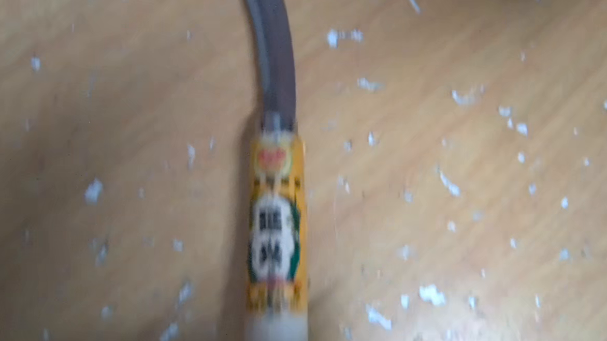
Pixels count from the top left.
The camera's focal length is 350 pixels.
Let's figure out how wide the label is. Tell me briefly.
Answer:
21 millimetres, roughly.
Figure out the length of the label. Tell me briefly.
Answer:
Around 61 millimetres long.
Say the depth of the label. Tell me briefly.
Answer:
The camera is 123 millimetres from the label.
